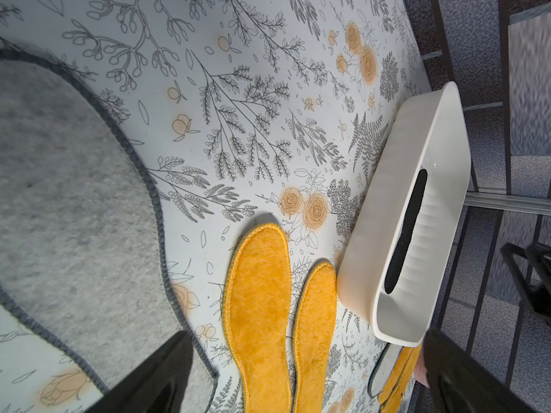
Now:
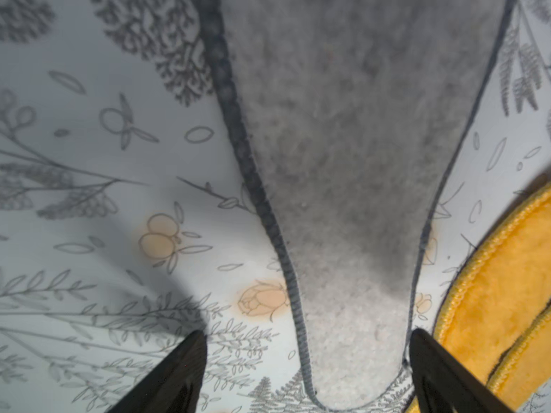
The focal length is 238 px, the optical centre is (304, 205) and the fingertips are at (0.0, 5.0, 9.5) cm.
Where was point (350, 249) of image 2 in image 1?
[118, 325]
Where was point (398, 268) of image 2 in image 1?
[162, 321]
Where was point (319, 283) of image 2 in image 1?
[105, 354]
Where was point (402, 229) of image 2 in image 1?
[151, 300]
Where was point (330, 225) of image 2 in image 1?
[95, 318]
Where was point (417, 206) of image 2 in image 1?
[154, 285]
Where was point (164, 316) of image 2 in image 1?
out of view
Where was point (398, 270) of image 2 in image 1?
[163, 322]
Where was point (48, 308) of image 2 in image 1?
out of view
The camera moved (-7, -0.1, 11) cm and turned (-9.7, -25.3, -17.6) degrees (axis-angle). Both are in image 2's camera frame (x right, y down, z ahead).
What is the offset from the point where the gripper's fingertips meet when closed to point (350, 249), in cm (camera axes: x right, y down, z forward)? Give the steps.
Match in image 1: (118, 325)
Lens distortion: small
Corrected for the turn = (118, 325) rotated by (9.7, 25.3, 17.6) degrees = (239, 227)
Shift in x = 239 - 350 = -111 px
Pixels from centre = 239 - 304 = -65 px
Depth = (focal length * move right - pixels from centre * move ahead) / shift = (238 * (-7) - (-65) * 11) / (-111) = (-1666 - (-715)) / (-111) = -951 / (-111) = 8.6 cm
Right of the camera = (x - centre x) * depth / focal length = (350 - 304) * 8.6 / 238 = 1.7 cm
Down from the camera = (y - centre y) * depth / focal length = (249 - 205) * 8.6 / 238 = 1.6 cm
From the fingertips = (right, down, depth) - fingertips = (1.7, 1.6, 8.6) - (0.0, 5.0, 9.5) = (1.7, -3.4, -0.9) cm
Between the fingers? no
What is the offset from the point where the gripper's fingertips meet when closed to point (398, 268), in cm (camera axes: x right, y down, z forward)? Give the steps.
Match in image 1: (162, 321)
Lens distortion: small
Corrected for the turn = (162, 321) rotated by (9.7, 25.3, 17.6) degrees = (267, 237)
Shift in x = 267 - 398 = -131 px
Pixels from centre = 267 - 304 = -37 px
Depth = (focal length * move right - pixels from centre * move ahead) / shift = (238 * (-7) - (-37) * 11) / (-131) = (-1666 - (-407)) / (-131) = -1259 / (-131) = 9.6 cm
Right of the camera = (x - centre x) * depth / focal length = (398 - 304) * 9.6 / 238 = 3.8 cm
Down from the camera = (y - centre y) * depth / focal length = (268 - 205) * 9.6 / 238 = 2.5 cm
From the fingertips = (right, down, depth) - fingertips = (3.8, 2.5, 9.6) - (0.0, 5.0, 9.5) = (3.8, -2.5, 0.1) cm
Between the fingers? no
